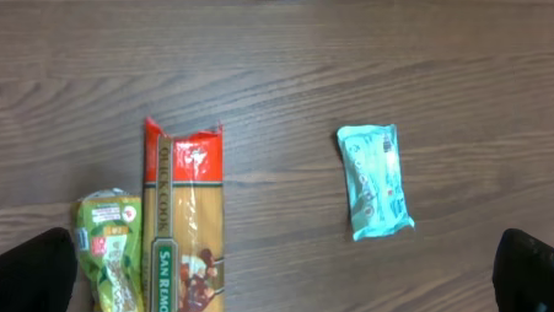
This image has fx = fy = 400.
**Work out how far the gripper fingertips are from the packet located at (367, 141). Use centimetres.**
~40.7 cm

